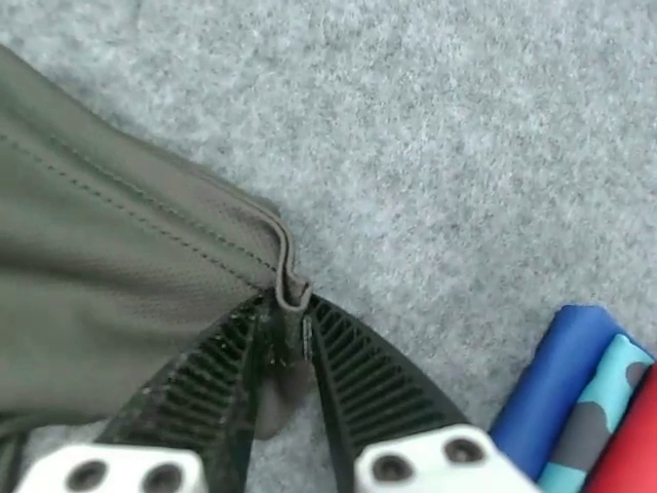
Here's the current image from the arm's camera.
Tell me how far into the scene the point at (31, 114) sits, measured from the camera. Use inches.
Close to 4.4 inches.
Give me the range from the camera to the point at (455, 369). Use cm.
Around 15.3 centimeters.
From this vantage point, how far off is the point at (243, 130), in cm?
That's 13.3 centimeters.
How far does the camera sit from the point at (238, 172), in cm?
Roughly 13.3 centimeters from the viewpoint.
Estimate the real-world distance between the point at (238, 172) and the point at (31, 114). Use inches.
Approximately 2.0 inches.
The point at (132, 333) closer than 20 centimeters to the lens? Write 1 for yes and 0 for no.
1
